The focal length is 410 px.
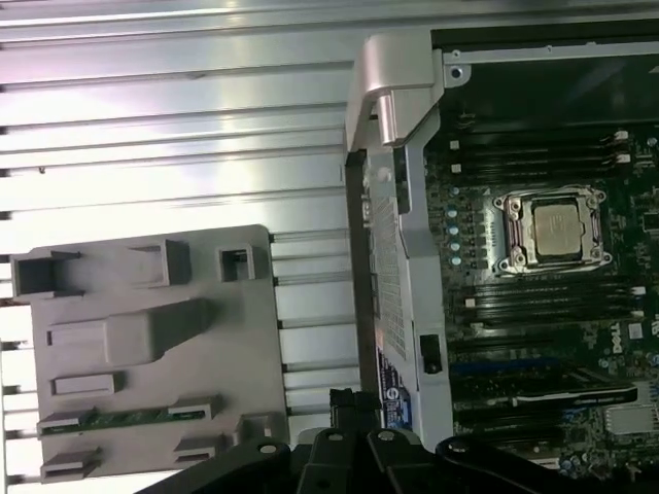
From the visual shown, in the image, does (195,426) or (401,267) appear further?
(195,426)

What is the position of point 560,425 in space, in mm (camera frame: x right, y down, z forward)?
(205, 152, 355)

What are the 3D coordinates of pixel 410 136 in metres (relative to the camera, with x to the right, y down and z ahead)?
(0.045, -0.064, 0.222)

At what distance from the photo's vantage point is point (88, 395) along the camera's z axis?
0.348m

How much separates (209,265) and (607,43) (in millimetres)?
321

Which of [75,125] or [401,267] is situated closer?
[401,267]

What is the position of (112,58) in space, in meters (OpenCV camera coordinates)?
(-0.202, -0.183, 0.379)

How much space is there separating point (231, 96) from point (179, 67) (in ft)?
0.184

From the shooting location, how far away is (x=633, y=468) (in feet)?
1.159

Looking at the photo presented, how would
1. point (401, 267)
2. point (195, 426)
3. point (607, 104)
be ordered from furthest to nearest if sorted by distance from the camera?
1. point (195, 426)
2. point (607, 104)
3. point (401, 267)

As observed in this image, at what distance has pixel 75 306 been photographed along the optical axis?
1.188 feet

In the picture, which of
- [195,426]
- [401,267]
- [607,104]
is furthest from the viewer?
[195,426]

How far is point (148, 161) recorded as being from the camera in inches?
14.83

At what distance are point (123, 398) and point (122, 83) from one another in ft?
0.950

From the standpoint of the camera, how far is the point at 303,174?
0.378 meters

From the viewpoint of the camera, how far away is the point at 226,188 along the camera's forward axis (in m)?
0.376

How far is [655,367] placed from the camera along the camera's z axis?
35.9cm

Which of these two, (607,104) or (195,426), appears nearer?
(607,104)

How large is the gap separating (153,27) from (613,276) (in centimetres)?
47.9

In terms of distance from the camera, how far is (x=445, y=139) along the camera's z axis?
359 mm

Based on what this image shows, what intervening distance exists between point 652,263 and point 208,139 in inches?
16.50

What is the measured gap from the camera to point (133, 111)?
378 millimetres

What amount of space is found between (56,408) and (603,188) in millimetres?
527
